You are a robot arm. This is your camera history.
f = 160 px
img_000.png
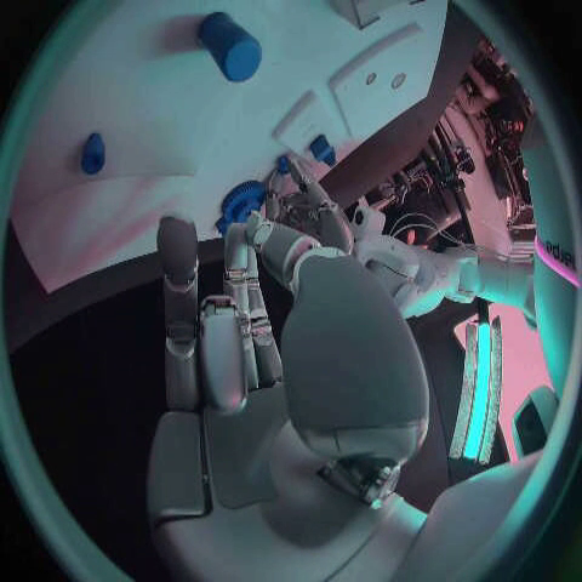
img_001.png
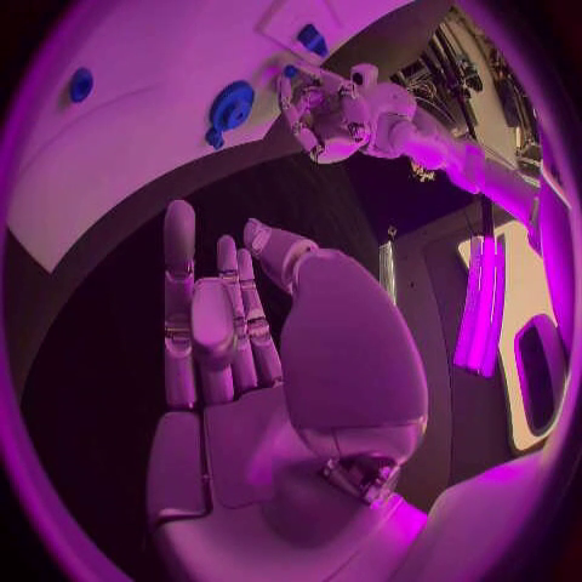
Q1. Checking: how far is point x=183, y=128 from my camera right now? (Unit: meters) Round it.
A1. 0.12 m

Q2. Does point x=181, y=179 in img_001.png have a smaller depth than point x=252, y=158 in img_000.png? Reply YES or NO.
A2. NO

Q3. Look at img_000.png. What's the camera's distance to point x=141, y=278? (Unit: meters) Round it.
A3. 0.19 m

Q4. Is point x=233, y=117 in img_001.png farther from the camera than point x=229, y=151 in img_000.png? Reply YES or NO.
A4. YES

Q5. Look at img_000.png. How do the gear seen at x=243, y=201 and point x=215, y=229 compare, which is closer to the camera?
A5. the gear seen at x=243, y=201

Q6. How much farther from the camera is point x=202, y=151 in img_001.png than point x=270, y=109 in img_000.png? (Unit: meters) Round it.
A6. 0.08 m

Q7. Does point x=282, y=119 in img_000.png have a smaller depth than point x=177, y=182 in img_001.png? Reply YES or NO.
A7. YES

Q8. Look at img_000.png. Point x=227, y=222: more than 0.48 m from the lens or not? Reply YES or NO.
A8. NO

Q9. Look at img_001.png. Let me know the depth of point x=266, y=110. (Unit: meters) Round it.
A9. 0.21 m

